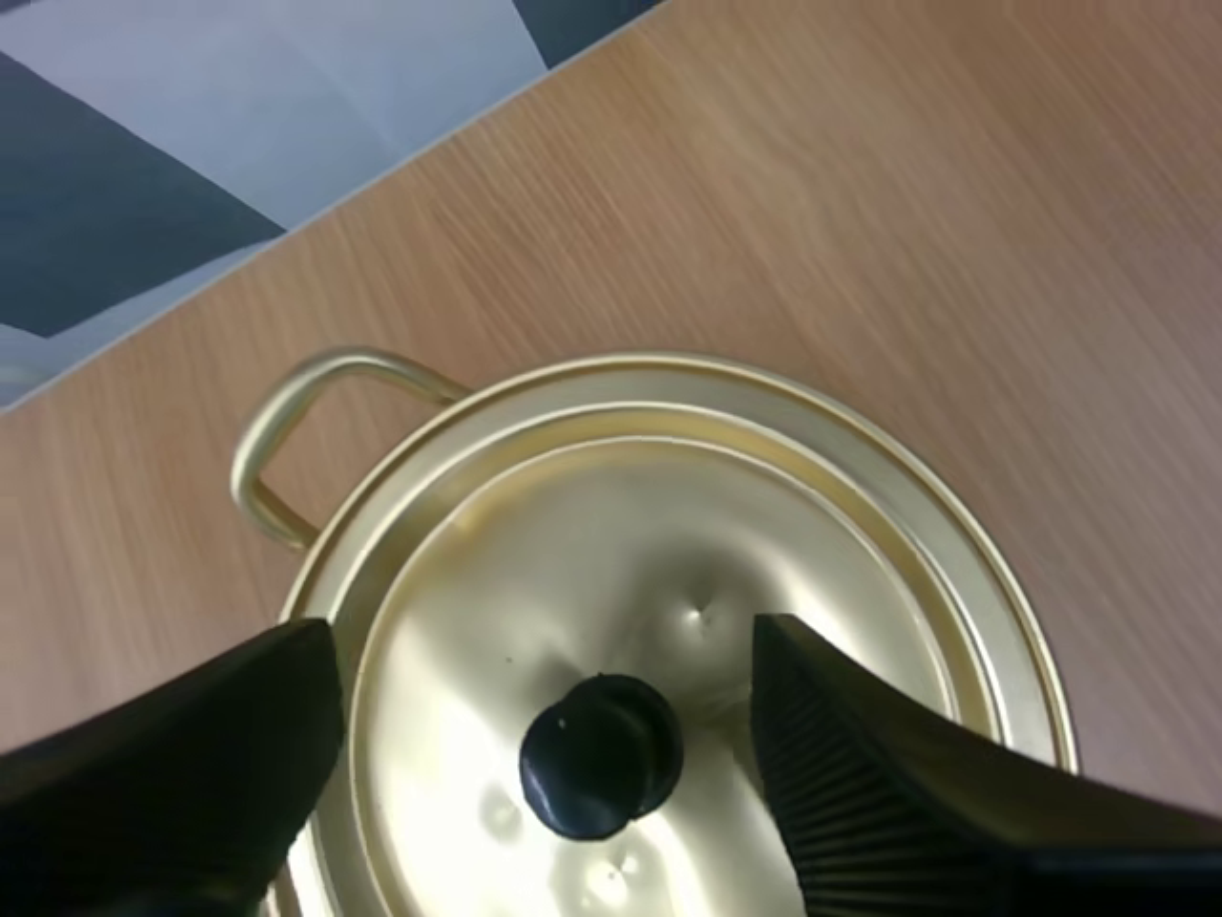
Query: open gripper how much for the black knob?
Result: 3.0 centimeters
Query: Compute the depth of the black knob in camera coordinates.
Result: 12.9 centimeters
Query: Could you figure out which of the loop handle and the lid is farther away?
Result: The loop handle
